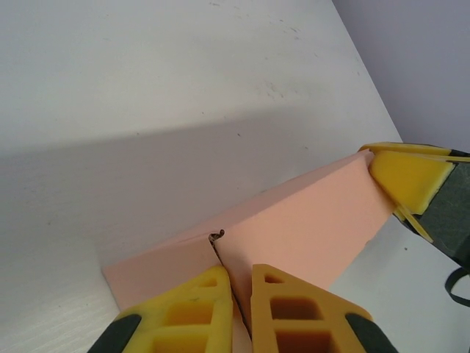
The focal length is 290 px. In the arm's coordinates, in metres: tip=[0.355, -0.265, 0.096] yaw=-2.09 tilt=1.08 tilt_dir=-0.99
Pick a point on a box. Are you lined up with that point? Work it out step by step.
Box: at (308, 220)
Spot straight below the gripper: (130, 295)
Offset right in the image ≈ 0.031 m
Offset up in the image ≈ 0.026 m
Image right, in the arm's axes = (cos(yaw), sin(yaw)) = (cos(-2.09), sin(-2.09)) = (-0.496, -0.868)
Image up, in the arm's axes = (-sin(yaw), cos(yaw)) = (0.868, -0.496)
Move = offset right × image right + offset up × image up = 0.031 × (-0.496, -0.868) + 0.026 × (0.868, -0.496) = (0.007, -0.040) m
Target = tip + move = (0.355, -0.265) + (0.007, -0.040) = (0.362, -0.305) m
Length of the move = √(0.007² + (-0.040)²) = 0.041 m
Lined up (within 0.02 m)? 0.041 ≥ 0.02, so no
